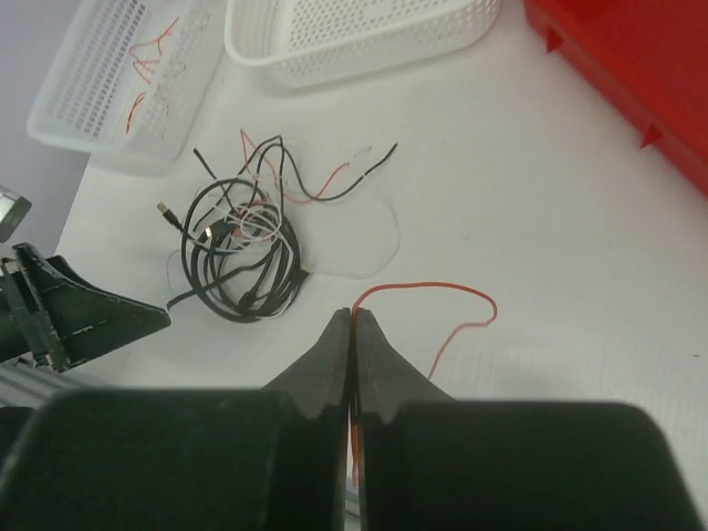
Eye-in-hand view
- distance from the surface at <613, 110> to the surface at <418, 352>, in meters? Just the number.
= 0.304
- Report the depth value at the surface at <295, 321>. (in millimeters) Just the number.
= 498
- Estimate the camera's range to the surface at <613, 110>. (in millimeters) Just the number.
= 416
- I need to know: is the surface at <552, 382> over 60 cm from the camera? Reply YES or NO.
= NO
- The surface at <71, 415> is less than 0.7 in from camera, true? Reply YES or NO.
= NO
